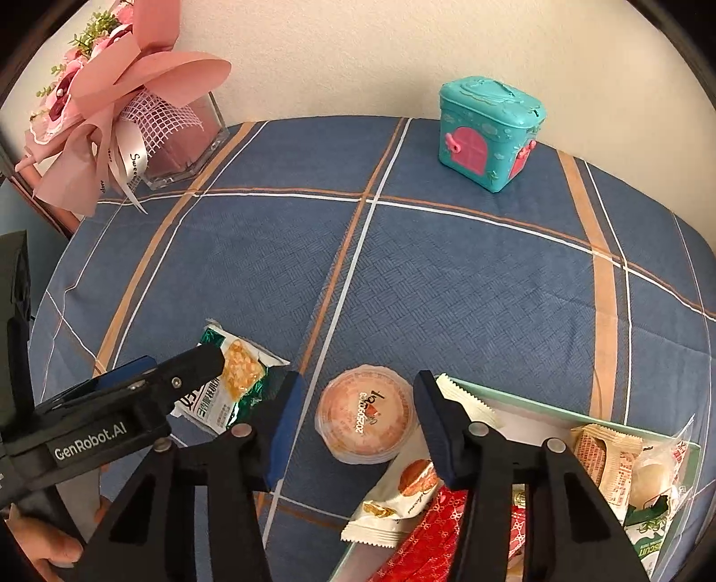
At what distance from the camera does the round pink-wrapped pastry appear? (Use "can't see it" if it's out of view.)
12 centimeters
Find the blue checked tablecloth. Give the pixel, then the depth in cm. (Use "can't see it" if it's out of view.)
(448, 277), 18 centimeters
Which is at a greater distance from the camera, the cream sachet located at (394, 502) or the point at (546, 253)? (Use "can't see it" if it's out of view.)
the point at (546, 253)
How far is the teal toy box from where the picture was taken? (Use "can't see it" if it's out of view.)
16 centimeters
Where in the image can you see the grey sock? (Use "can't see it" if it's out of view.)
can't see it
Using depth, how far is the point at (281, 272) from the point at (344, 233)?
6 centimeters
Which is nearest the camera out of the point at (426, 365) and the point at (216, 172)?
the point at (426, 365)
